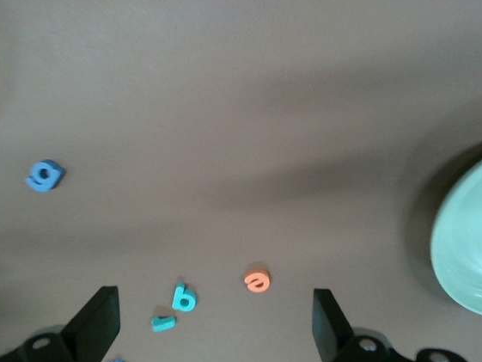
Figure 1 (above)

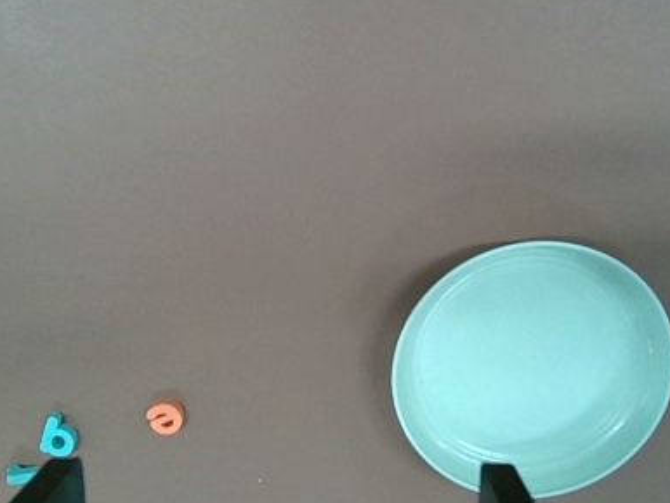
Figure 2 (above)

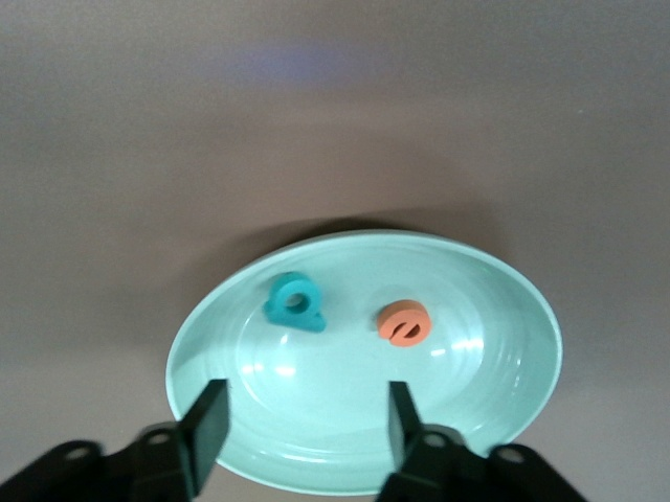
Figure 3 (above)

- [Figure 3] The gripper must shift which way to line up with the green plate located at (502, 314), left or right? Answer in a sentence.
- For the green plate located at (502, 314), it's right.
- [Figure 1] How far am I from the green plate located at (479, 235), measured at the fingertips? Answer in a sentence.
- That's about 0.296 m.
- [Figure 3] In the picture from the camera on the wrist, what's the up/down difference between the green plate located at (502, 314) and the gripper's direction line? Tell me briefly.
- 0.024 m up.
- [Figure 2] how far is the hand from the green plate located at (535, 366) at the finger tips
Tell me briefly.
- 0.364 m in a straight line.
